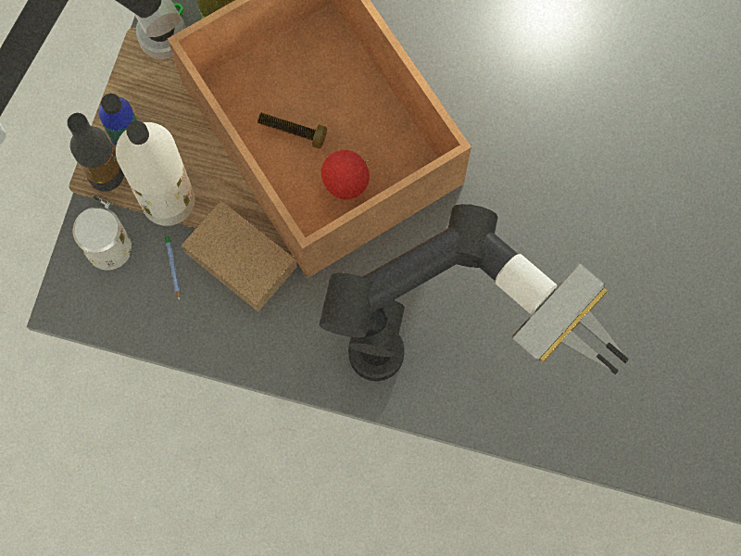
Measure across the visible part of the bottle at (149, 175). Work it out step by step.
Physical size ≈ 8.7 cm
Endpoints: (129, 185), (181, 160)
Size in pixels = sqrt((181 - 129)^2 + (185 - 160)^2) = 58 px
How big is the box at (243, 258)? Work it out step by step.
Physical size ≈ 16.2 cm
Endpoints: (200, 223), (278, 286)
Size in pixels = sqrt((278 - 200)^2 + (286 - 223)^2) = 100 px
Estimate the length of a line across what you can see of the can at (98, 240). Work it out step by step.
Physical size ≈ 7.2 cm
Endpoints: (82, 251), (121, 225)
Size in pixels = sqrt((121 - 82)^2 + (251 - 225)^2) = 47 px
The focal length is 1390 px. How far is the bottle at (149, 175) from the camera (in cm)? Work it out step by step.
Depth = focal length * physical size / size in pixels = 1390 * 8.7 / 58 = 208.5 cm
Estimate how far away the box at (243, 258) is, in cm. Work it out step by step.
Depth = focal length * physical size / size in pixels = 1390 * 16.2 / 100 = 225.2 cm
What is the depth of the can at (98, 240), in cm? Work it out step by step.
Depth = focal length * physical size / size in pixels = 1390 * 7.2 / 47 = 212.9 cm
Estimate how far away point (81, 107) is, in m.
3.26
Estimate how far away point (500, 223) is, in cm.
225.8
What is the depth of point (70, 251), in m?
2.25
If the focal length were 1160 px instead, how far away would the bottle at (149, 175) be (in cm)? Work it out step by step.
Depth = focal length * physical size / size in pixels = 1160 * 8.7 / 58 = 174.0 cm
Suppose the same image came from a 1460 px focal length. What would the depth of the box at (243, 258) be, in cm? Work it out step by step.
Depth = focal length * physical size / size in pixels = 1460 * 16.2 / 100 = 236.5 cm
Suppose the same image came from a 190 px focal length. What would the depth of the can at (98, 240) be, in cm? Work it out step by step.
Depth = focal length * physical size / size in pixels = 190 * 7.2 / 47 = 29.1 cm
